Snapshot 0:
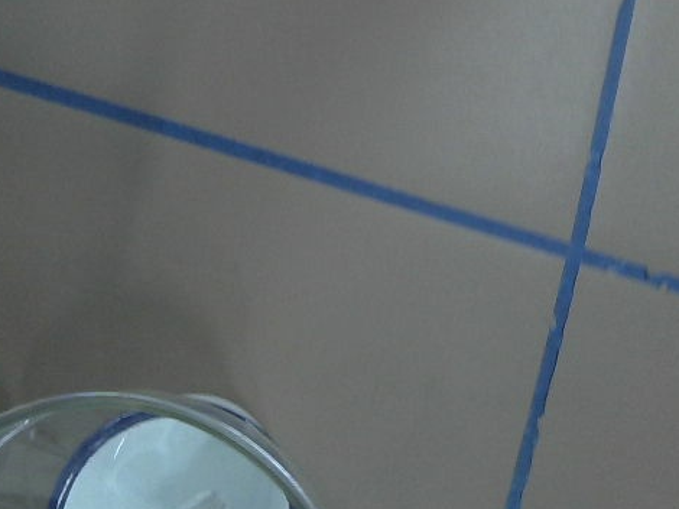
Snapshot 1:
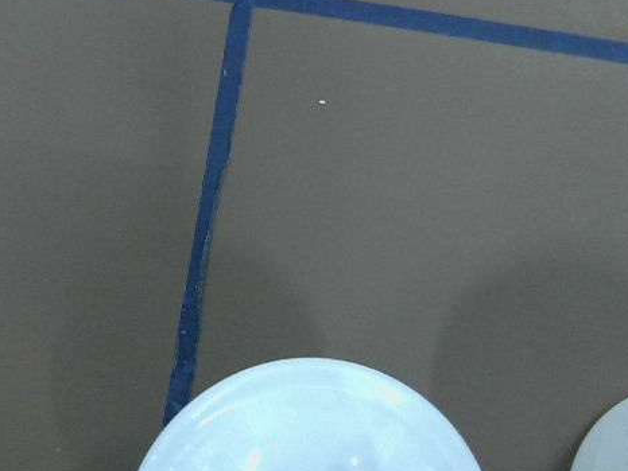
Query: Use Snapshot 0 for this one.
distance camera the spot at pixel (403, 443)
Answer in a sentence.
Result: The camera sees the spot at pixel (403, 443) at a depth of 398 millimetres.
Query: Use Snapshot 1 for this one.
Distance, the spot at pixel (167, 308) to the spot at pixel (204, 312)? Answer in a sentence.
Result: A string stretched from the spot at pixel (167, 308) to the spot at pixel (204, 312) would measure 15 millimetres.
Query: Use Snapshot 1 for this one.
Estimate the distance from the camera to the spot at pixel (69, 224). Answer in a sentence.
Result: The camera depth at the spot at pixel (69, 224) is 262 millimetres.
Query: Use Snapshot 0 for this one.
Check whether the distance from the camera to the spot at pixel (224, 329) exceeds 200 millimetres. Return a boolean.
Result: True
